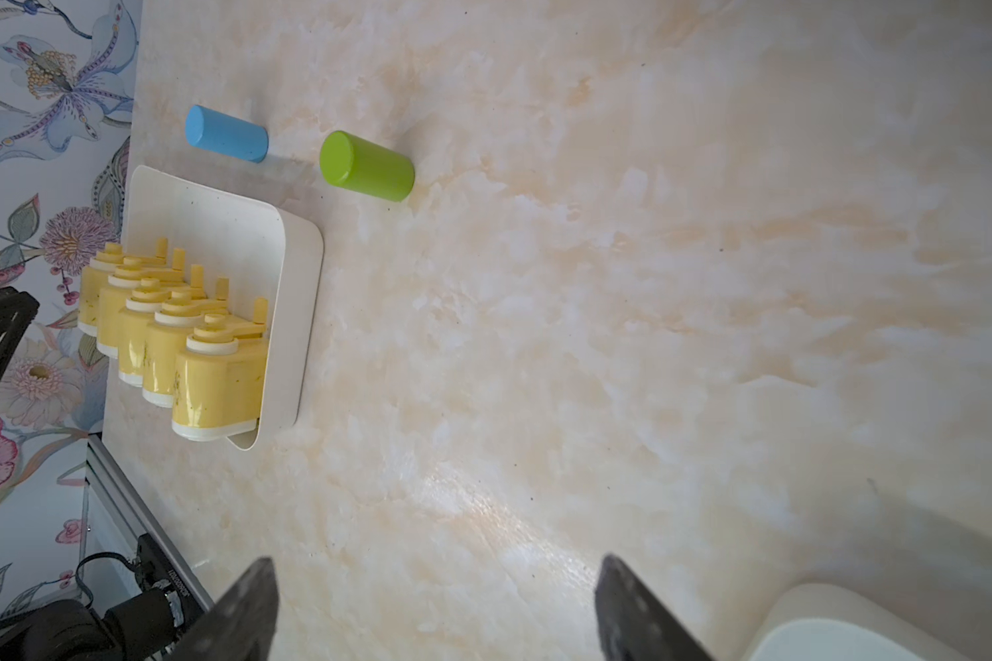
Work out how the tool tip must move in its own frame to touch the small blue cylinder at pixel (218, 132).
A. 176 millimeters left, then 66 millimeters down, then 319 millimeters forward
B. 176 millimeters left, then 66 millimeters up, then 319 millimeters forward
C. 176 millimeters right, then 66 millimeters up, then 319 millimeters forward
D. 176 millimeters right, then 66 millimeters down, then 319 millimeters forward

B.

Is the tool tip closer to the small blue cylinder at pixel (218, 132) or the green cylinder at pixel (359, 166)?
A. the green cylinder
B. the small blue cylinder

A.

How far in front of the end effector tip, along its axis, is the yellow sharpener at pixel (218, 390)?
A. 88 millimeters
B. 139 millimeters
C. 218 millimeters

C.

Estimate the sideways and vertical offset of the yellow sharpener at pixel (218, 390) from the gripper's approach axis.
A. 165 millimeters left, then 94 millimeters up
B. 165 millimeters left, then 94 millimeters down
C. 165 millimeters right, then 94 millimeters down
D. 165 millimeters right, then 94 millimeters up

B.

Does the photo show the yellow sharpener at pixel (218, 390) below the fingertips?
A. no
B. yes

A.

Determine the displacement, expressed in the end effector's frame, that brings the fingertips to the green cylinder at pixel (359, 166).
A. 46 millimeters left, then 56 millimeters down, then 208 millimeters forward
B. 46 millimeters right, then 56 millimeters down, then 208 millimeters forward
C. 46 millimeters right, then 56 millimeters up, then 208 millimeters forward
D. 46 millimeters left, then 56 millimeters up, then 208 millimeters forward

D.

